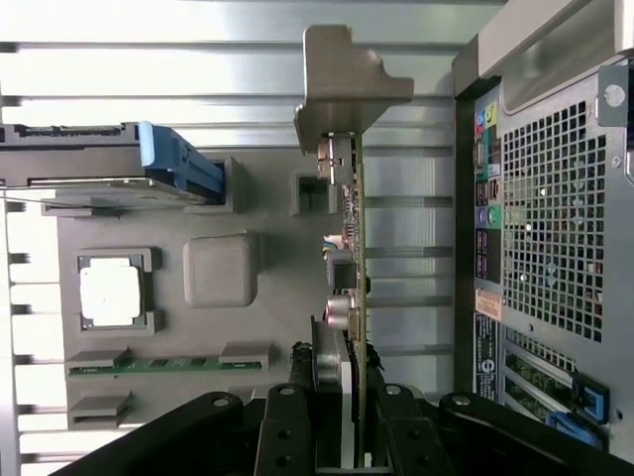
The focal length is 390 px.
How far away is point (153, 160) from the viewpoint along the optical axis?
5.44 inches

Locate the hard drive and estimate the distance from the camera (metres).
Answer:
[108,163], 0.147 metres

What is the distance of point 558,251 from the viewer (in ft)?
0.666

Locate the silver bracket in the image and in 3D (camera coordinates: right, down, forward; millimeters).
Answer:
[342,85], at (6, -39, 97)

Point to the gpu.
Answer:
(355, 228)

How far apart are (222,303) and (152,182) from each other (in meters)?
0.056

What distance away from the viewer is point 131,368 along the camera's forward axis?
278 mm

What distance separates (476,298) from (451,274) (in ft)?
0.092

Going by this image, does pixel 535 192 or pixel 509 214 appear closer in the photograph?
pixel 535 192

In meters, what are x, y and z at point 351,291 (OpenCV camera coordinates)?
(0.012, 0.017, 0.139)

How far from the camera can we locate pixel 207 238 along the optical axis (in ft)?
0.535

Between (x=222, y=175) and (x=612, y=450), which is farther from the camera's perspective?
(x=222, y=175)

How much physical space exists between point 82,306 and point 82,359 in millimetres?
38

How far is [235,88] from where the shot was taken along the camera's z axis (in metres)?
0.300

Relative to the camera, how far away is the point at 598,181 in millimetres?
172

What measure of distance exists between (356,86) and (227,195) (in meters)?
0.176

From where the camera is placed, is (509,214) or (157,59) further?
(157,59)

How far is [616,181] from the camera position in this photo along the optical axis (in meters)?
0.161

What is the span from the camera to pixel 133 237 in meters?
0.295

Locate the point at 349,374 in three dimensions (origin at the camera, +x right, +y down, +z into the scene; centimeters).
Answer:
(1.0, 4.0, 11.9)
